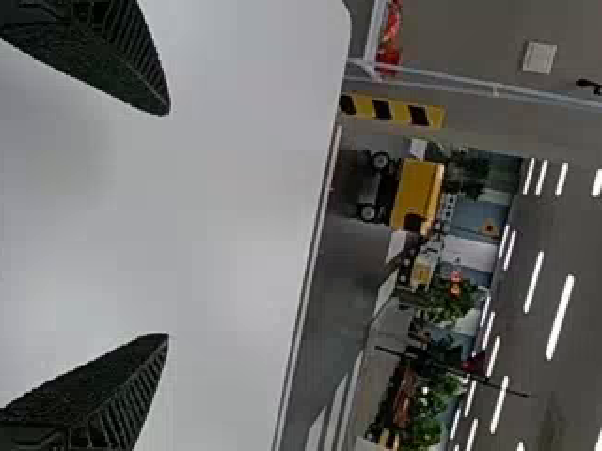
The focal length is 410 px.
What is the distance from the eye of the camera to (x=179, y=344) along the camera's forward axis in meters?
0.350

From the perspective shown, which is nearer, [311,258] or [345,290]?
[311,258]

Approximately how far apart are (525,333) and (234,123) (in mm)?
8741

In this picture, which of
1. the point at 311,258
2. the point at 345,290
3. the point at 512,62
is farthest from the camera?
the point at 345,290

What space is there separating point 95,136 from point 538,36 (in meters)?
2.080

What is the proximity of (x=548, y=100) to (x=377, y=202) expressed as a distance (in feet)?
8.466

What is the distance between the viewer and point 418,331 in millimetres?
9842

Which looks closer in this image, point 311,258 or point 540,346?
point 311,258

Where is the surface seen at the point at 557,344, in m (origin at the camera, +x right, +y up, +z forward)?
(3.669, -1.712, 5.502)

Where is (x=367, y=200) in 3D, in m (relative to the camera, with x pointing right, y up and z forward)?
(0.743, 0.280, 4.450)

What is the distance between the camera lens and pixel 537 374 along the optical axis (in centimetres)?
614.8

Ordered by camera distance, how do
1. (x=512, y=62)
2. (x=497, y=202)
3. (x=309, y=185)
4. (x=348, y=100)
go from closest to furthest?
(x=309, y=185)
(x=512, y=62)
(x=348, y=100)
(x=497, y=202)

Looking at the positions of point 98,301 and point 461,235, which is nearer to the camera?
point 98,301

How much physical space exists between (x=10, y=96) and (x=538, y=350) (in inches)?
300.83

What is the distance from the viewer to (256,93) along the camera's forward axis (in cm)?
36.9

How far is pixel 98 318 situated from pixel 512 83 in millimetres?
2018

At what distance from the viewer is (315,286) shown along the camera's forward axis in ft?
11.281

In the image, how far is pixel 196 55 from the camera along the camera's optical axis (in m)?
0.286

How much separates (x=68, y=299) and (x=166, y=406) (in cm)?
16.0

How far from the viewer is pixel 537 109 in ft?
5.813

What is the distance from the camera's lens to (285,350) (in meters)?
0.595

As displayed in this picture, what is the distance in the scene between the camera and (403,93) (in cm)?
200.8

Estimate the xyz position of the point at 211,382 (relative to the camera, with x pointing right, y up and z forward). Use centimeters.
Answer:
(-8.8, -15.8, 41.6)
